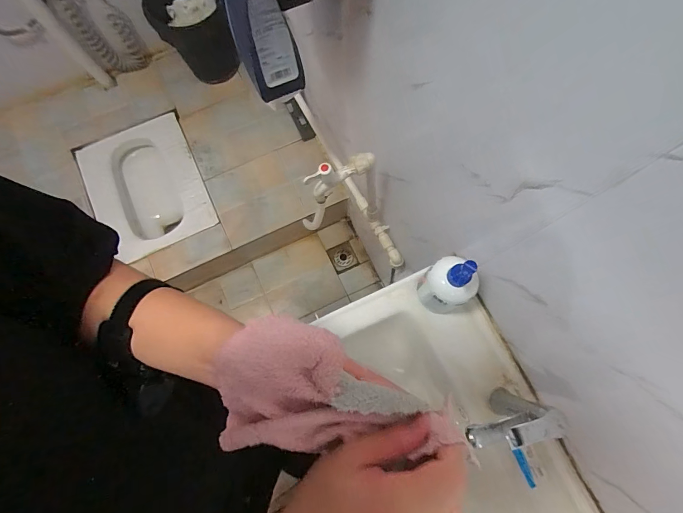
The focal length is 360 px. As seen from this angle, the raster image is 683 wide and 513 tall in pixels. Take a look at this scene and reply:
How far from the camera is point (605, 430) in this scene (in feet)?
1.473

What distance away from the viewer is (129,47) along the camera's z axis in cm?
136.8

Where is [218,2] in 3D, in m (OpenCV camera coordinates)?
(-0.440, -0.904, 1.272)

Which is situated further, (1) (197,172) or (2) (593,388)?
(1) (197,172)

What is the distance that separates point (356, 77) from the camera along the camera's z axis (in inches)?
30.54

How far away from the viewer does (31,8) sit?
1.116 meters

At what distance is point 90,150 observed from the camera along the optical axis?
4.586 ft

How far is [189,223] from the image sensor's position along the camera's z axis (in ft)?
4.357

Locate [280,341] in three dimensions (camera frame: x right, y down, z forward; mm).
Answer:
(-42, 58, 246)

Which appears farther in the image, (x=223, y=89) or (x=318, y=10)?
(x=223, y=89)

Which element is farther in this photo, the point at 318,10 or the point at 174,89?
the point at 174,89

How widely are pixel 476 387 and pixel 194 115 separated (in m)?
1.378

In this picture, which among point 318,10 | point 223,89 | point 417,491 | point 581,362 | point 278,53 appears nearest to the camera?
point 417,491

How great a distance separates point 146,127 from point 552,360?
1.548 m

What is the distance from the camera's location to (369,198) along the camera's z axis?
870mm

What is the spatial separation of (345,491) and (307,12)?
898mm

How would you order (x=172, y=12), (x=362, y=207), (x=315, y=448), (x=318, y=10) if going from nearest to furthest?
(x=315, y=448) → (x=318, y=10) → (x=362, y=207) → (x=172, y=12)

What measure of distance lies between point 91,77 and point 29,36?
0.697ft

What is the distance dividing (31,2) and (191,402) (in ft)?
4.667

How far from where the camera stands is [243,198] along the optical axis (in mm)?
1343

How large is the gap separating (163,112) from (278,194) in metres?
0.579

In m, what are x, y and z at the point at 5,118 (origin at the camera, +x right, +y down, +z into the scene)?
(-1.240, -0.510, 1.316)

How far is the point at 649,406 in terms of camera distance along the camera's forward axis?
0.367m
